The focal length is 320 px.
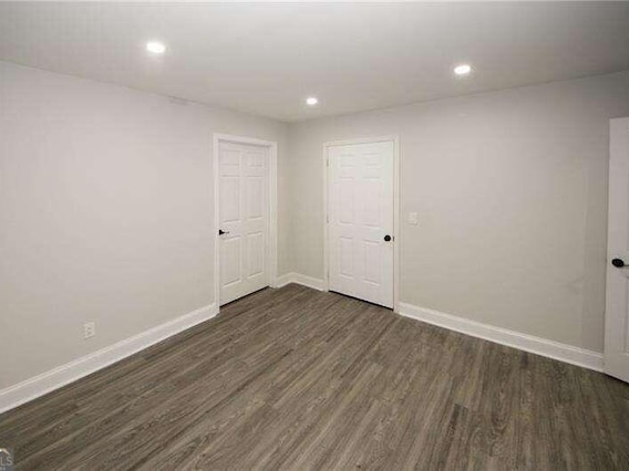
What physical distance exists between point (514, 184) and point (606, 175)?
628mm

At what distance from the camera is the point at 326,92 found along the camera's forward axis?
3078 mm

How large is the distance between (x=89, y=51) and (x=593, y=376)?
453 centimetres

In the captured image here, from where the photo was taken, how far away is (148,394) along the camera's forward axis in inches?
93.5

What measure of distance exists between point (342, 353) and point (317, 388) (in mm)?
586

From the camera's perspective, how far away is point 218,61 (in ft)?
7.42

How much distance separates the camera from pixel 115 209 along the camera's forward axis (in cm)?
276

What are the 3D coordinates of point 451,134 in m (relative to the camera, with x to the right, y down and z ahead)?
(1.43, -1.07, 3.41)

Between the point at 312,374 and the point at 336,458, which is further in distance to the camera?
the point at 312,374

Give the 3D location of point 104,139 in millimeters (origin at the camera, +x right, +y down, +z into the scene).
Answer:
(-1812, -826, 2641)

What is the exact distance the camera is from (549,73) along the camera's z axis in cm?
266

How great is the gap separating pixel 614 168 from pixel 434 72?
1.59 metres

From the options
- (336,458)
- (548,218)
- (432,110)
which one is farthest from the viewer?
(432,110)

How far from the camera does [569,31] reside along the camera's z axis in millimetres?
1957

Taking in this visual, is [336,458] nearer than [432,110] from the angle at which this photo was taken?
Yes

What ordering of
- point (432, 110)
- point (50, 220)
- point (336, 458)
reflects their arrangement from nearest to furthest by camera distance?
point (336, 458), point (50, 220), point (432, 110)

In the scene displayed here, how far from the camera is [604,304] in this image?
2796 mm

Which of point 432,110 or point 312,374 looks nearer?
point 312,374

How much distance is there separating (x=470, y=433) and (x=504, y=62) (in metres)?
2.61

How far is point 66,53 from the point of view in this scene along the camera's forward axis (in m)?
2.03

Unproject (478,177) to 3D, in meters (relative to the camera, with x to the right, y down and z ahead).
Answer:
(1.66, -0.59, 3.29)

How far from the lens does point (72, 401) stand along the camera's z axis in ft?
7.44

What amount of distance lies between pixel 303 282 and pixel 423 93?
3.02m
